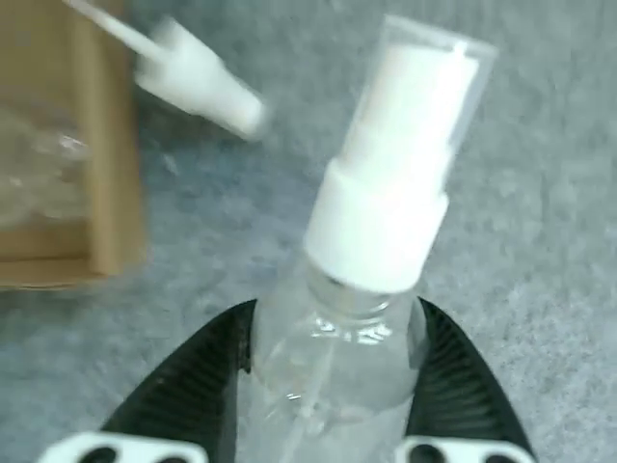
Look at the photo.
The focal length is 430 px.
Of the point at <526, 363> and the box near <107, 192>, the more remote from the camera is the point at <526, 363>.
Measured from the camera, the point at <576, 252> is 19 centimetres away.
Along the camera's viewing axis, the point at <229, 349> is 11 centimetres out.
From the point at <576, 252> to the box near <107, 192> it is 18 centimetres.
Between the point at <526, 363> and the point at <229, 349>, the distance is 14 centimetres.
